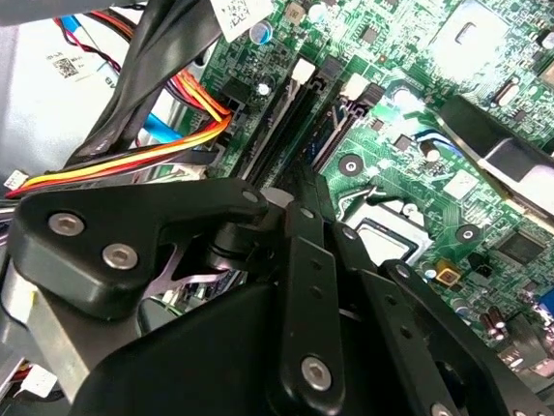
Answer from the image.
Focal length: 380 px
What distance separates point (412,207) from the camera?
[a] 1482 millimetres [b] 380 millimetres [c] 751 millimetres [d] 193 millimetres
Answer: d
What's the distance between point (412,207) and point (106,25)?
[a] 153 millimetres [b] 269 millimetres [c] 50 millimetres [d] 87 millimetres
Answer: a
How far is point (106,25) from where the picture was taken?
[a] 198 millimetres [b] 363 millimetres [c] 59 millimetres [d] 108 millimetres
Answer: d
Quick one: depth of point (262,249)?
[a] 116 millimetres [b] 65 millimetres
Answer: a
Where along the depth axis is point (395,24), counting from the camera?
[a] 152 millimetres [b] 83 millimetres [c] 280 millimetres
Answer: a
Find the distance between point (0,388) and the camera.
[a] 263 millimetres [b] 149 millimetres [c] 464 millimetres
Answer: b
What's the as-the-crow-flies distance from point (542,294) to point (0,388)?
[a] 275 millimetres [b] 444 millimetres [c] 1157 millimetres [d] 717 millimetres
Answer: a
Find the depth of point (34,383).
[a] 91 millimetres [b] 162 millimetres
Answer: b
